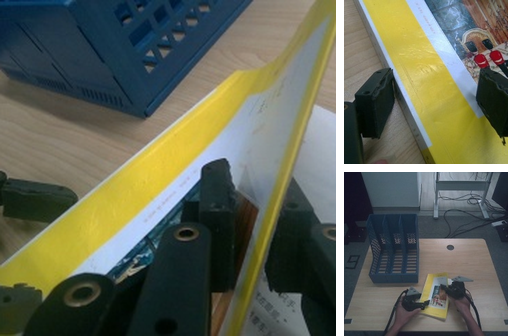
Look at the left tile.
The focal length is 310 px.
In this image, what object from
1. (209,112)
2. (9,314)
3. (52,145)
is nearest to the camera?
(9,314)

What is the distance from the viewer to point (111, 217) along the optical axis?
0.552 ft

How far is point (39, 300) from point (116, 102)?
0.498 ft

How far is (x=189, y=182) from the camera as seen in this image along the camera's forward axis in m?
0.162

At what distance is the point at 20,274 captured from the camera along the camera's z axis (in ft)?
0.563

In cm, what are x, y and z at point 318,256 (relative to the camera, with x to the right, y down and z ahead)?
(3.2, 1.9, 6.0)

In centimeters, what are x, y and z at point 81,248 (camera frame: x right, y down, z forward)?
(-4.3, 4.1, 16.5)

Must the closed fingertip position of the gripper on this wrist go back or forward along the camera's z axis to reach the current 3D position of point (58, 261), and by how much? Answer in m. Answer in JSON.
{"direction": "forward", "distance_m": 0.057}

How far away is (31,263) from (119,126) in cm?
11.3

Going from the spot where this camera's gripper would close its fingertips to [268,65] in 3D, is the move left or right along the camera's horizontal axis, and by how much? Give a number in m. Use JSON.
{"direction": "right", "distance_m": 0.043}

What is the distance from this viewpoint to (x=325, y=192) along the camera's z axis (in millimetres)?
134

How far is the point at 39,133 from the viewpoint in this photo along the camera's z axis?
287 millimetres

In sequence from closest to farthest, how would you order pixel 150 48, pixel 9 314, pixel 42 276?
pixel 9 314 → pixel 42 276 → pixel 150 48

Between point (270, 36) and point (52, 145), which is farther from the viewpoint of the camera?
point (52, 145)

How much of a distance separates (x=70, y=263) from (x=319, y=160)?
0.448 feet

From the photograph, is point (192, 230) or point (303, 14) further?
point (303, 14)

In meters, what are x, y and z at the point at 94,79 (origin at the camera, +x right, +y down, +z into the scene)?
(-0.052, -0.064, 0.231)

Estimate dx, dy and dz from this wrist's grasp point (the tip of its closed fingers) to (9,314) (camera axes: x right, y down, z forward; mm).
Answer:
(-89, 52, 23)

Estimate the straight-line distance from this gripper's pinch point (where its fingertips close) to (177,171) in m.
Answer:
0.065

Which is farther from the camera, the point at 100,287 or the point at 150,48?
the point at 150,48

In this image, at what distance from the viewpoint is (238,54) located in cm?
23.3

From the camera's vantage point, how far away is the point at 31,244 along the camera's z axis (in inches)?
7.14

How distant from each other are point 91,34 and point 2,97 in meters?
0.234

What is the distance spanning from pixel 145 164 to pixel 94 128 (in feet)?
0.301

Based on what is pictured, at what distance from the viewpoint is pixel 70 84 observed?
0.275m

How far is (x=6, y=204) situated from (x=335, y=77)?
0.211 m

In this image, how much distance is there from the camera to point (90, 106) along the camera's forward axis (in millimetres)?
278
